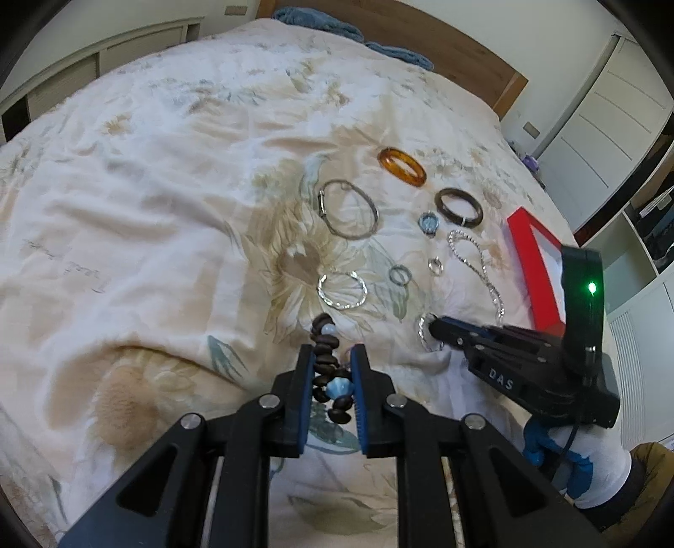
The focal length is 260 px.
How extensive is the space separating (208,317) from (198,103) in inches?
11.47

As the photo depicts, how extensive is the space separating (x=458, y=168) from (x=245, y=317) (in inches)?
16.71

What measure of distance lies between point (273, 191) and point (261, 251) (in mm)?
56

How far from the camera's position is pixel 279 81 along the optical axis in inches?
14.13

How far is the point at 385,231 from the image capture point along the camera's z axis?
0.834ft

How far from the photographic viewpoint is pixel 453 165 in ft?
1.263

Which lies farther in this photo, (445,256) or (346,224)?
(445,256)

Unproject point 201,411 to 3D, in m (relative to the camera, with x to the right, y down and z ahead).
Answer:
(-0.064, 0.061, 0.102)

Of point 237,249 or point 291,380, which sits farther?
point 237,249

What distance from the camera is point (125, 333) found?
9.6 cm

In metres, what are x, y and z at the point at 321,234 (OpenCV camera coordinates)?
(-0.011, -0.043, 0.222)

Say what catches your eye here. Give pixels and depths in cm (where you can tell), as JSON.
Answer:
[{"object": "brown bead bracelet", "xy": [325, 358]}, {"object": "red tray", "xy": [533, 269], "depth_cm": 27.9}]

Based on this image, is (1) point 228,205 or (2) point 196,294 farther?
(1) point 228,205

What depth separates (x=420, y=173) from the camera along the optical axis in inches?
13.09

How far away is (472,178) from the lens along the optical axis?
0.393m

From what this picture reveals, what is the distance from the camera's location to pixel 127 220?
0.146 meters

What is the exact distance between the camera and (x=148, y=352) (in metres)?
0.101

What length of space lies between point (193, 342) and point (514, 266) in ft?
1.303
